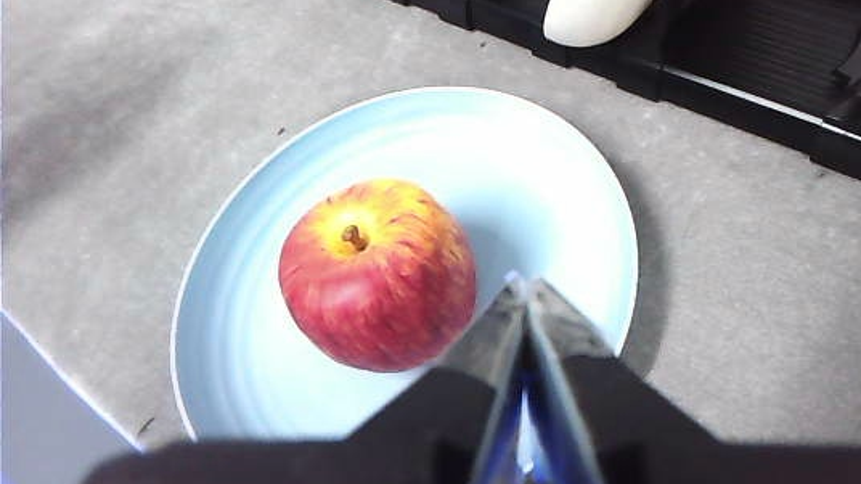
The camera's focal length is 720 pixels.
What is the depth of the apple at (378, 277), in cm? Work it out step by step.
Physical span ≈ 6.6 cm
Edge pixels: (314, 342), (447, 209)
Apparent span = sqrt((447 - 314)^2 + (342 - 209)^2) = 188 px
Distance = focal length * physical span / apparent span = 720 * 6.6 / 188 = 25.3 cm
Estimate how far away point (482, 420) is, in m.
0.08
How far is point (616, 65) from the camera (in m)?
0.36
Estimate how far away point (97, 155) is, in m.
0.41
